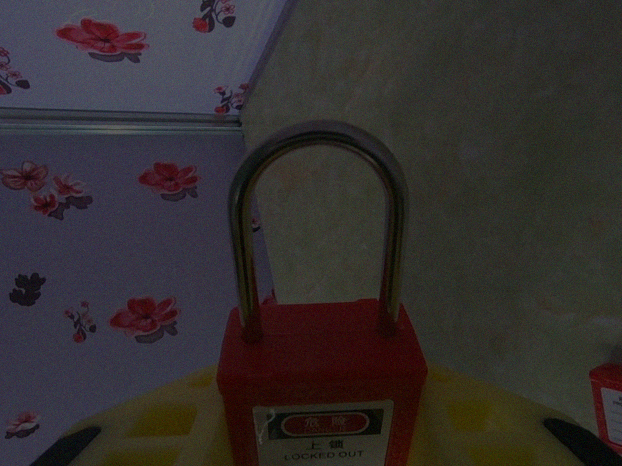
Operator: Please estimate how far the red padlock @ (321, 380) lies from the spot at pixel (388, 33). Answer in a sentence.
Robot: It's about 37.3 centimeters.
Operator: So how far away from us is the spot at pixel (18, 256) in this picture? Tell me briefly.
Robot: Depth: 63.0 centimeters.
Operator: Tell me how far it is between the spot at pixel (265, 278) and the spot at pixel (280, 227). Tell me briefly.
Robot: Somewhere around 17.8 centimeters.
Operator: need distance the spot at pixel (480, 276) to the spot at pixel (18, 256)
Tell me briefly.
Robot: approx 71.0 centimeters
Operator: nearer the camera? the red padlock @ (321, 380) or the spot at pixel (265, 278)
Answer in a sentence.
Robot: The red padlock @ (321, 380) is the nearer one.
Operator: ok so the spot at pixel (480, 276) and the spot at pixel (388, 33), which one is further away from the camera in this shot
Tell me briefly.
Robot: Looks like the spot at pixel (388, 33).
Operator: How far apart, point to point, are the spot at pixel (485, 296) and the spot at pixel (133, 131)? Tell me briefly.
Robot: Looks like 71.9 centimeters.
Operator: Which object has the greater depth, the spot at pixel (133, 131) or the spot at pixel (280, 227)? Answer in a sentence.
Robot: The spot at pixel (133, 131) is the more distant one.
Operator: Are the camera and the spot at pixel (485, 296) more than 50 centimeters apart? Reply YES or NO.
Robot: NO
